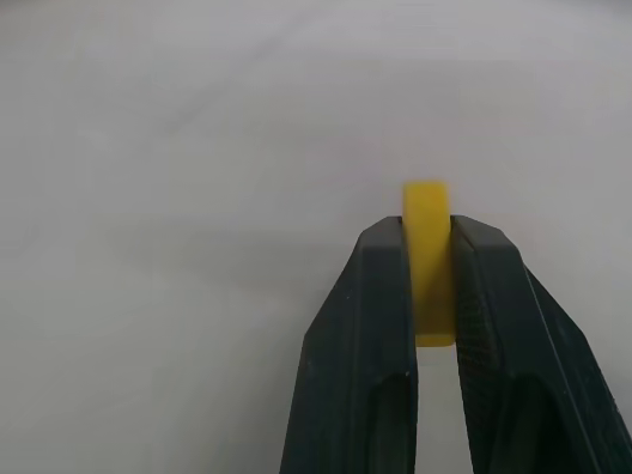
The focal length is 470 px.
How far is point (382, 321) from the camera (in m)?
0.065
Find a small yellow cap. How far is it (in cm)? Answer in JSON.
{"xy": [427, 253], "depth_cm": 8.8}
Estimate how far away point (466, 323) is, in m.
0.075
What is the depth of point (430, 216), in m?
0.091
